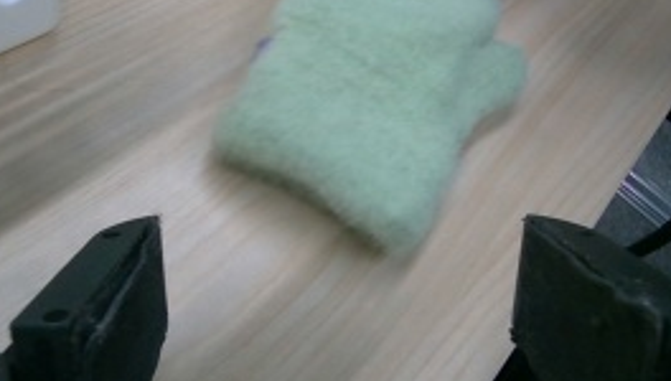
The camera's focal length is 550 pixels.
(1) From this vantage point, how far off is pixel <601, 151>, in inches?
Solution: 7.9 in
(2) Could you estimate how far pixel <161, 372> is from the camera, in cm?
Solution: 11.4 cm
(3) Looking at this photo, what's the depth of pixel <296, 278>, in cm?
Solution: 13.5 cm
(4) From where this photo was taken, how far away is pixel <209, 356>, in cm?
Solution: 11.9 cm
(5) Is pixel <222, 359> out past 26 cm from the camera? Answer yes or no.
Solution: no
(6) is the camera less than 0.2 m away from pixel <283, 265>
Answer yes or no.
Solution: yes
